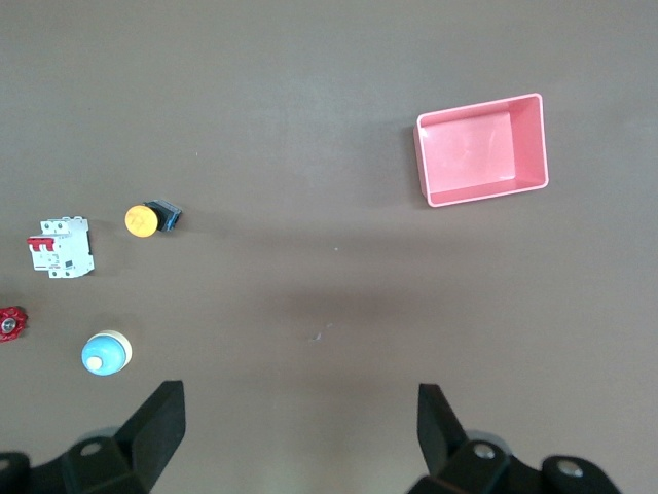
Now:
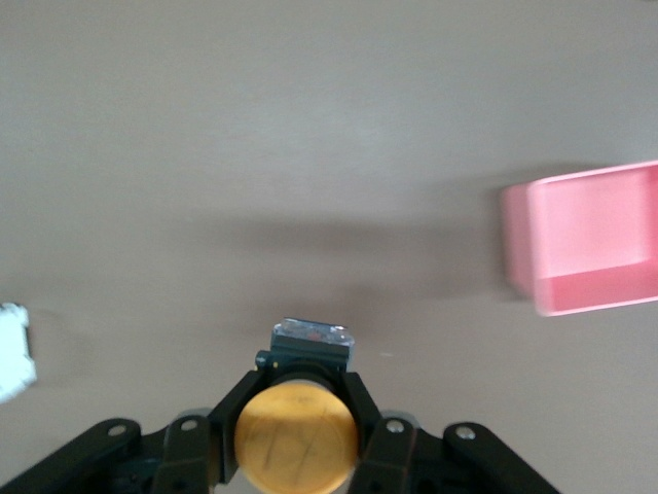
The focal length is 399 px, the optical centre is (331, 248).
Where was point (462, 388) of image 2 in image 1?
[390, 273]
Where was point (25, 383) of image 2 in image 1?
[89, 269]
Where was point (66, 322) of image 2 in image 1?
[114, 228]
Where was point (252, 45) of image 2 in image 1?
[236, 32]
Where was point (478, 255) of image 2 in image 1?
[397, 176]
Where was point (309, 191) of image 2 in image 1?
[278, 133]
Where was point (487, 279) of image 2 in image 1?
[404, 193]
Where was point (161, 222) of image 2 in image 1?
[178, 156]
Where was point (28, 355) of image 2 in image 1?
[90, 251]
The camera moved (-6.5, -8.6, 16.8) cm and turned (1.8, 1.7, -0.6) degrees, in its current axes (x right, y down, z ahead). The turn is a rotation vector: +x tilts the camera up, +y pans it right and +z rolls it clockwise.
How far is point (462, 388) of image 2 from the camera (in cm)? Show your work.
In image 1: (390, 273)
Lens distortion: small
With the camera's turn undone = (390, 273) rotated by (-1.8, -1.7, 0.6) degrees = (378, 286)
Shift in y = 286 - 388 = -102 px
Pixels from centre = 286 - 248 = 38 px
Depth = (focal length * move down - pixels from centre * move ahead) / shift = (399 * (-8.6) - 38 * 16.8) / (-102) = (-3431.4 - 638.4) / (-102) = -4069.8 / (-102) = 39.9 cm
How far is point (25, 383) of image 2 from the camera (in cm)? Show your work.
In image 1: (89, 269)
Lens distortion: small
With the camera's turn undone = (89, 269) rotated by (-1.8, -1.7, 0.6) degrees = (72, 279)
Shift in y = 279 - 383 = -104 px
Pixels from centre = 279 - 248 = 31 px
Depth = (focal length * move down - pixels from centre * move ahead) / shift = (399 * (-8.6) - 31 * 16.8) / (-104) = (-3431.4 - 520.8) / (-104) = -3952.2 / (-104) = 38.0 cm
